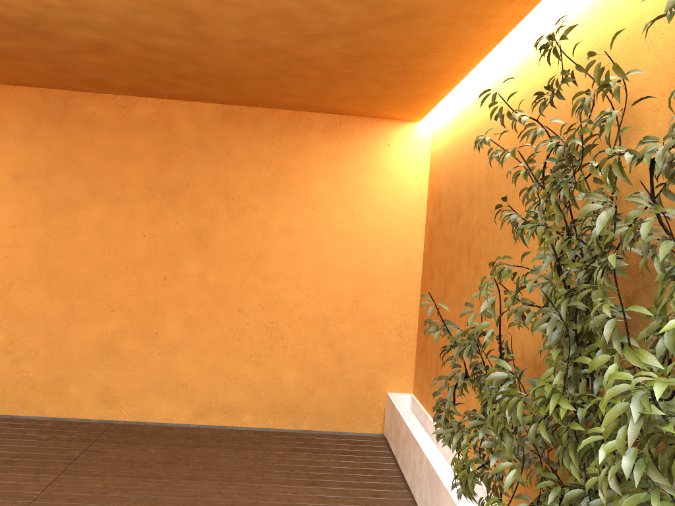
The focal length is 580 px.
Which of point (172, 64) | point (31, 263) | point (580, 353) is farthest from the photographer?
point (31, 263)

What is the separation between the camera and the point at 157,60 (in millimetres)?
4237

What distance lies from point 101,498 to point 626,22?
3939 mm

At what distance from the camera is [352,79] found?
4.34 metres

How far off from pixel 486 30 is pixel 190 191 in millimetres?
3178

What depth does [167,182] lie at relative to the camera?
542 centimetres

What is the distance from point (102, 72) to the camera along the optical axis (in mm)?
4644

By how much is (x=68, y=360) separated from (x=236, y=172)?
2.31 m

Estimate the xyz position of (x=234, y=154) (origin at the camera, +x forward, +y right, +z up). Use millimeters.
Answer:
(5458, -957, 920)

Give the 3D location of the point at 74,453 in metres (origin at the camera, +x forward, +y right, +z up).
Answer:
(4.51, -2.03, -1.55)

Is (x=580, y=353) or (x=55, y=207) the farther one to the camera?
(x=55, y=207)

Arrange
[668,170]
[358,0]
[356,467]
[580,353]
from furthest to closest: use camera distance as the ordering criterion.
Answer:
[356,467] > [358,0] > [580,353] > [668,170]

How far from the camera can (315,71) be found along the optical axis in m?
4.21

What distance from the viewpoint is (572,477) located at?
1.83 metres

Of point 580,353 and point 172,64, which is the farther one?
point 172,64

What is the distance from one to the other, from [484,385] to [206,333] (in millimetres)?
3549

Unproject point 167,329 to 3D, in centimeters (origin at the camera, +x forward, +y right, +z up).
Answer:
(543, -158, -71)

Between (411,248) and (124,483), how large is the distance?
3133 mm

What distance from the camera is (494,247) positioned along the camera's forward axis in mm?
3595

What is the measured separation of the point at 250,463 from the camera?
4.57 m

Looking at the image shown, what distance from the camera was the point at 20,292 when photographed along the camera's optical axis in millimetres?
5335

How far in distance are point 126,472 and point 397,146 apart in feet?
11.8

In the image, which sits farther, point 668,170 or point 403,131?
point 403,131
